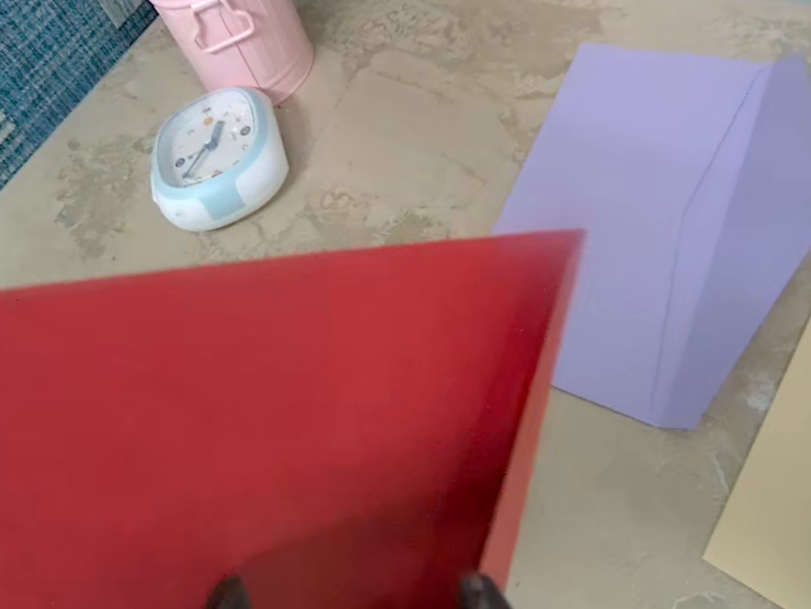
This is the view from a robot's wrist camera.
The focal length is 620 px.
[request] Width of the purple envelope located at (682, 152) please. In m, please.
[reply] 0.148
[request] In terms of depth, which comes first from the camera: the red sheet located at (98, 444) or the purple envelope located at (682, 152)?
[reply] red sheet
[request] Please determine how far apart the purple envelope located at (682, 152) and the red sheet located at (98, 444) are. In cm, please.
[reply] 36.2
